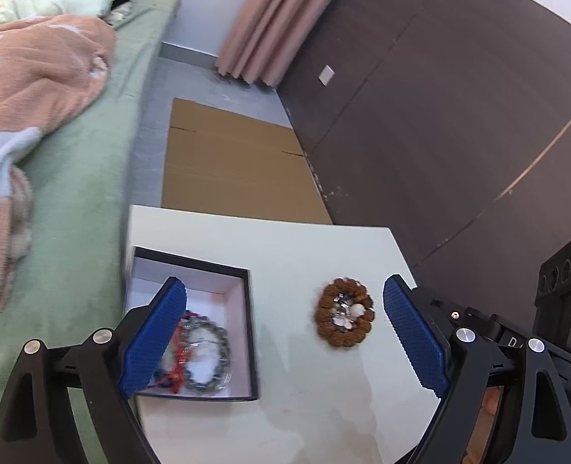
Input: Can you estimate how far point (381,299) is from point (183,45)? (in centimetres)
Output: 171.5 cm
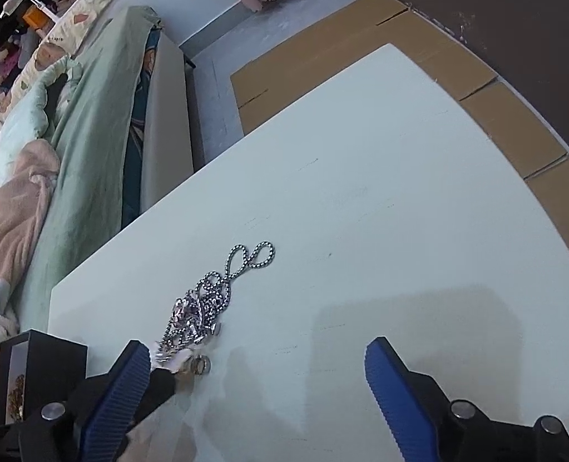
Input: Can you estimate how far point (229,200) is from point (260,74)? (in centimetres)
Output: 107.1 cm
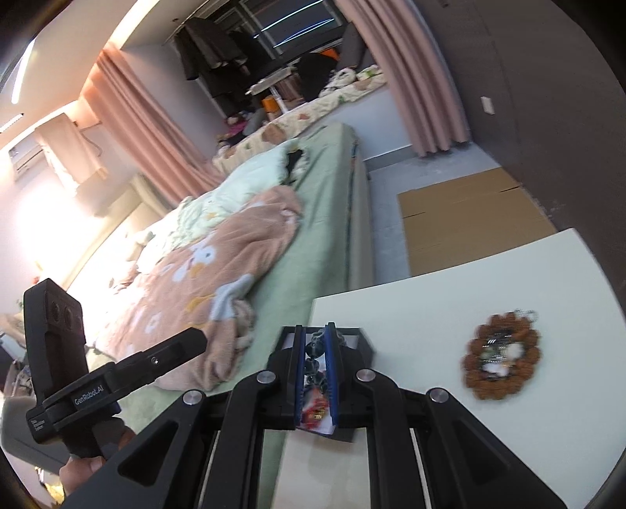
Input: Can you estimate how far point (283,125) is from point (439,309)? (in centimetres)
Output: 170.9 cm
